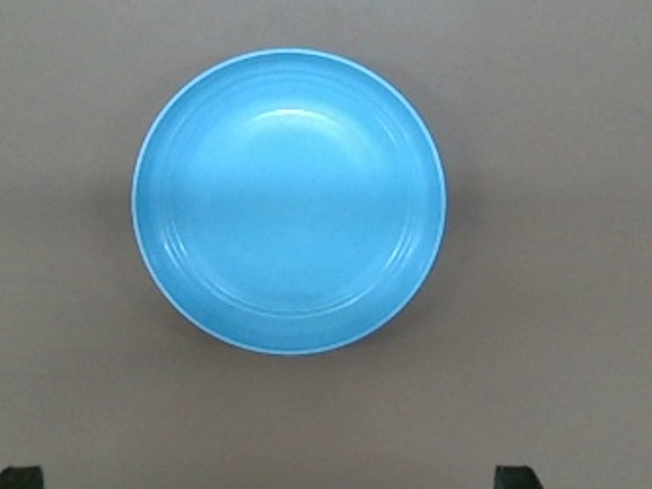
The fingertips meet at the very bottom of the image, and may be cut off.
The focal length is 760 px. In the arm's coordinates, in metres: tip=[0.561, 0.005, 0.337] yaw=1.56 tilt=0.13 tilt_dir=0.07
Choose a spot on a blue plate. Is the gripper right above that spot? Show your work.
Blue plate: at (288, 192)
Spot straight below the gripper: (297, 178)
Offset right in the image ~ -0.006 m
Offset up in the image ~ -0.010 m
Image right, in the arm's axes = (cos(yaw), sin(yaw)) = (cos(1.56), sin(1.56)) = (0.011, 1.000)
Image up, in the arm's axes = (-sin(yaw), cos(yaw)) = (-1.000, 0.011)
Move = offset right * image right + offset up * image up = -0.006 * (0.011, 1.000) + (-0.010) * (-1.000, 0.011) = (0.010, -0.006) m
New position = tip + move = (0.561, 0.005) + (0.010, -0.006) = (0.571, -0.001) m
Length of the move = sqrt(0.010**2 + (-0.006)**2) = 0.012 m
Lined up (within 0.02 m)? 0.012 < 0.02, so yes
